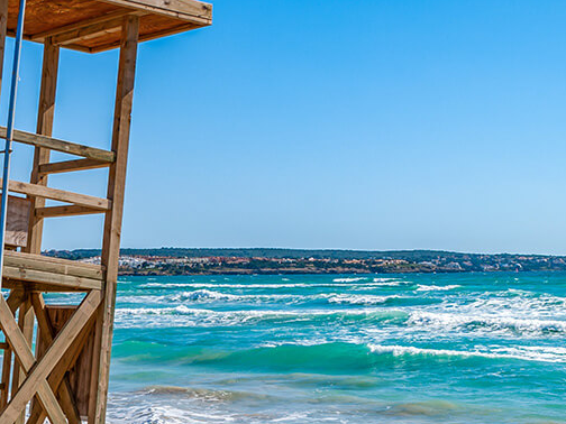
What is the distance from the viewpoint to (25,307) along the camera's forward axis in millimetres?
7233

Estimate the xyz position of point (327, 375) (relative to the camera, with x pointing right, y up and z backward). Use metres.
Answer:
(0.92, -3.39, -19.65)

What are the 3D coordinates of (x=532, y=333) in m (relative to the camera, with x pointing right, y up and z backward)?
(7.56, -3.69, -28.62)

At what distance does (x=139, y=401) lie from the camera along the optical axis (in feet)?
51.2

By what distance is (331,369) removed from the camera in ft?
68.4

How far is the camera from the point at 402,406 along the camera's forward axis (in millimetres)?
14748

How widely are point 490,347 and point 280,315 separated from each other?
13.5 m

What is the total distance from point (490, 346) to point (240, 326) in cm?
1043

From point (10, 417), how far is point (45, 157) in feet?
6.87

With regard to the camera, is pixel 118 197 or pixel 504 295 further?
pixel 504 295

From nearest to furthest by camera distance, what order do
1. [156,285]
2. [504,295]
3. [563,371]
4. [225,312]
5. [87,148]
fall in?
[87,148] → [563,371] → [225,312] → [504,295] → [156,285]

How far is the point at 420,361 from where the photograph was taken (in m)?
21.1

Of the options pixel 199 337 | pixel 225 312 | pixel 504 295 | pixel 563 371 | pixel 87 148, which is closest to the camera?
pixel 87 148

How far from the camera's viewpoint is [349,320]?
35.5 meters

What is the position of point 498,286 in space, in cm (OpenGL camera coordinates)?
(1516, -526, -6676)

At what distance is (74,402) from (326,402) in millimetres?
9103

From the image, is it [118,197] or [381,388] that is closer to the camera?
[118,197]

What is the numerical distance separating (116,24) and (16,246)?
1.72 meters

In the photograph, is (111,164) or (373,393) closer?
(111,164)

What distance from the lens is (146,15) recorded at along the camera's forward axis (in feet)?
21.9

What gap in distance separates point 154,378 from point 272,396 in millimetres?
3851

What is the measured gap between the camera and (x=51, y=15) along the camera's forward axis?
689 cm

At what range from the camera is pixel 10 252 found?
244 inches
